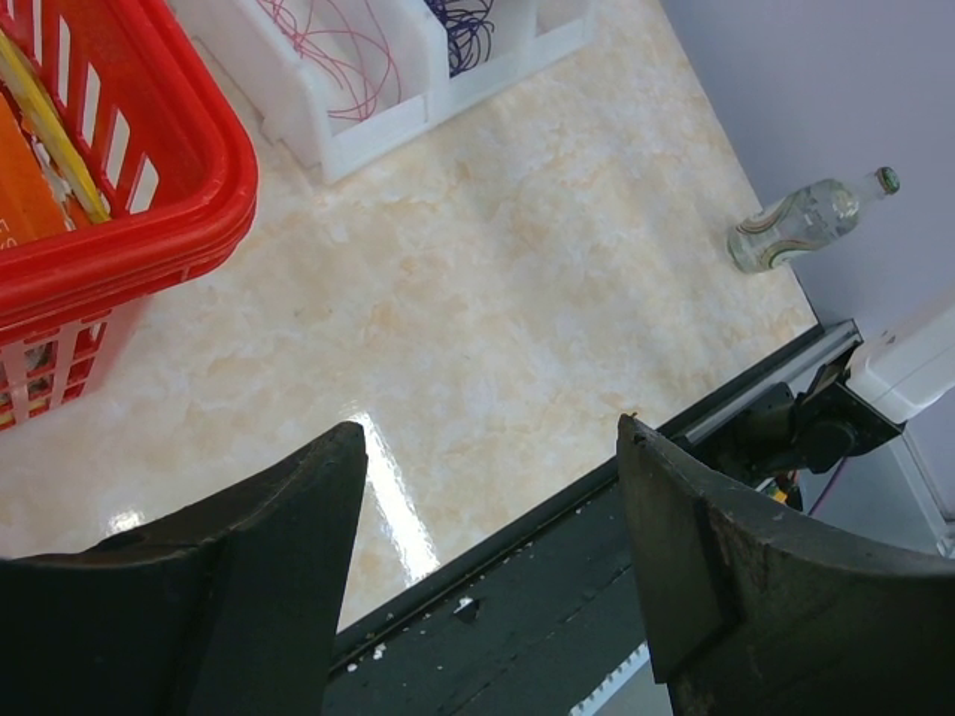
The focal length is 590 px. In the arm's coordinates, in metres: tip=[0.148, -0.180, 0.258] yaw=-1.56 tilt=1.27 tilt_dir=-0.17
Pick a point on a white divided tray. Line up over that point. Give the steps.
White divided tray: at (300, 97)
Going straight down, the gripper lands at: (285, 513)
Offset right in the picture ≈ -0.035 m (measured in the arm's xy plane; from this camera angle, the point appears right of the landing spot)
Offset up in the picture ≈ 0.243 m
Picture right, in the arm's axes = (cos(yaw), sin(yaw)) = (cos(-1.56), sin(-1.56)) = (0.011, -1.000)
Picture up, in the arm's axes = (-sin(yaw), cos(yaw)) = (1.000, 0.011)
Move = offset right * picture right + offset up * picture up = -0.035 * (0.011, -1.000) + 0.243 * (1.000, 0.011) = (0.243, 0.038) m
Goal = tip + move = (0.148, -0.180) + (0.243, 0.038) = (0.391, -0.142) m
Length of the move = sqrt(0.243^2 + 0.038^2) = 0.246 m
Already lined up (within 0.02 m)? 0.246 >= 0.02, so no
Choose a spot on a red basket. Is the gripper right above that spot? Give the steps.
Red basket: at (151, 123)
Going straight down, the gripper lands at: (285, 513)
Offset right in the picture ≈ -0.090 m
Offset up in the picture ≈ 0.078 m
Picture right, in the arm's axes = (cos(yaw), sin(yaw)) = (cos(-1.56), sin(-1.56)) = (0.011, -1.000)
Picture up, in the arm's axes = (-sin(yaw), cos(yaw)) = (1.000, 0.011)
Move = offset right * picture right + offset up * picture up = -0.090 * (0.011, -1.000) + 0.078 * (1.000, 0.011) = (0.077, 0.091) m
Goal = tip + move = (0.148, -0.180) + (0.077, 0.091) = (0.225, -0.089) m
Length of the move = sqrt(0.077^2 + 0.091^2) = 0.119 m
Lined up (within 0.02 m)? 0.119 >= 0.02, so no
